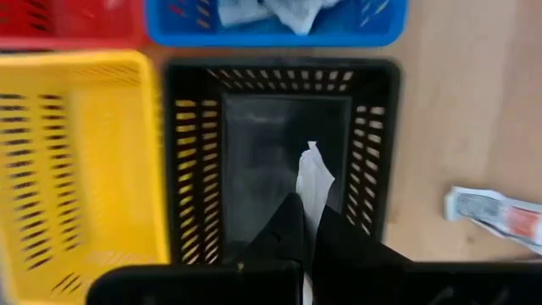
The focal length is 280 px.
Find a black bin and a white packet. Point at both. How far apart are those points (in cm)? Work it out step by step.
Black bin: at (249, 107), depth ≈ 18.8 cm
White packet: at (509, 216), depth ≈ 16.8 cm
Offset across the image ≈ 17.8 cm
Depth offset = 18.8 − 16.8 = 2.0 cm
Straight-line distance = √(offset across the image² + depth offset²) = √(17.8² + 2.0²) = 17.9 cm
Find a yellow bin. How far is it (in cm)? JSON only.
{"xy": [83, 214], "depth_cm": 21.2}
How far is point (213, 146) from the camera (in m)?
0.182
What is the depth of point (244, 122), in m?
0.190
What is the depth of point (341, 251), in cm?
6.3
